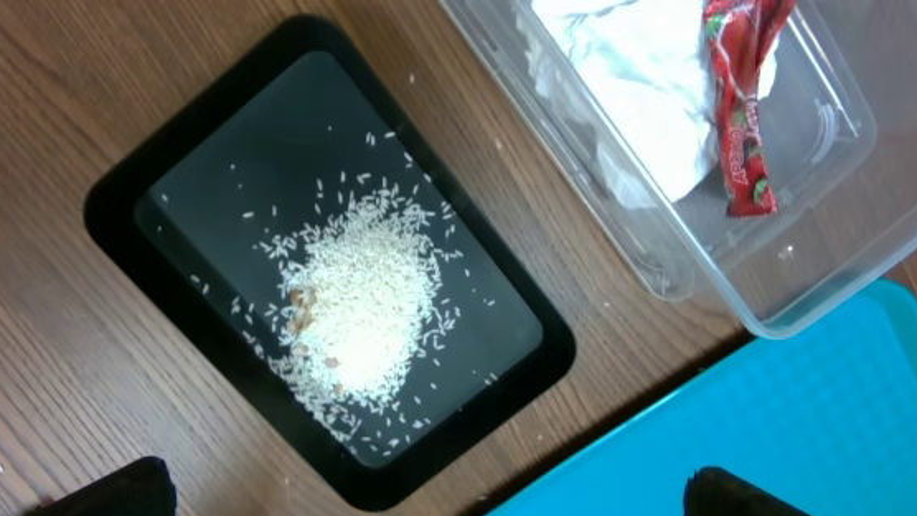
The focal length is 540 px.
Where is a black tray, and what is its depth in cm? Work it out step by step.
Position in the image: (271, 132)
Opposite edges: (191, 104), (475, 440)
Span in the image = sqrt((475 - 191)**2 + (440 - 104)**2) = 440 px
Actual span ~ 29.5 cm
Distance from the camera = focal length * actual span / span in the image = 540 * 29.5 / 440 = 36.2 cm
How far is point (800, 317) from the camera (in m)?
0.285
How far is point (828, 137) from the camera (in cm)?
36.7
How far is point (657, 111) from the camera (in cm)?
32.9
